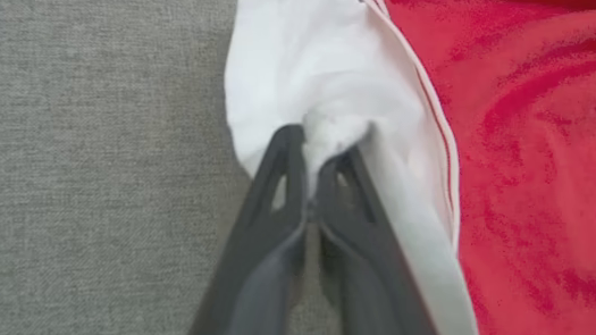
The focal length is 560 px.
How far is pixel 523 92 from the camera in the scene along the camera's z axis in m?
0.23

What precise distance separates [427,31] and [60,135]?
0.15m

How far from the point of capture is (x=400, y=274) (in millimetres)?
73

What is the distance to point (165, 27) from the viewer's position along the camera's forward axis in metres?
0.20

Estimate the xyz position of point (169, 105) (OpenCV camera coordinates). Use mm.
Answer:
(-44, -22, 190)

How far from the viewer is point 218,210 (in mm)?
185

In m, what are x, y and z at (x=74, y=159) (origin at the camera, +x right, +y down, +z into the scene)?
(-0.071, -0.003, 0.175)

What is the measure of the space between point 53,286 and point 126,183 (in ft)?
0.12

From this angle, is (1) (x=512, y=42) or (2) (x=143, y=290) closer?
(2) (x=143, y=290)

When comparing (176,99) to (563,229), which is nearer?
(176,99)

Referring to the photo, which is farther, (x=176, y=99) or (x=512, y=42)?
(x=512, y=42)

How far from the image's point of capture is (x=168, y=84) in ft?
0.63

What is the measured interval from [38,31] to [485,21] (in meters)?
0.18

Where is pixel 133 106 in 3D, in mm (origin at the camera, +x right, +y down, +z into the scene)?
(-56, -21, 186)

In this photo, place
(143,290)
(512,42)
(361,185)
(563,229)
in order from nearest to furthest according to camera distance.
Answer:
1. (361,185)
2. (143,290)
3. (563,229)
4. (512,42)

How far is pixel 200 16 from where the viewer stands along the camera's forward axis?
0.20 m

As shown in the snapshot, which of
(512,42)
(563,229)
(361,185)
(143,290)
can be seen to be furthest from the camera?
(512,42)

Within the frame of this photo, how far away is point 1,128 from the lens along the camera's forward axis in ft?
0.56

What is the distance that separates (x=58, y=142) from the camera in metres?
0.17

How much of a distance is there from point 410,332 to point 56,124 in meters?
0.15

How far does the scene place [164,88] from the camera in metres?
0.19

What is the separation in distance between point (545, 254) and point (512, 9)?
0.367 feet

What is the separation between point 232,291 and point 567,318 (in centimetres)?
18.0
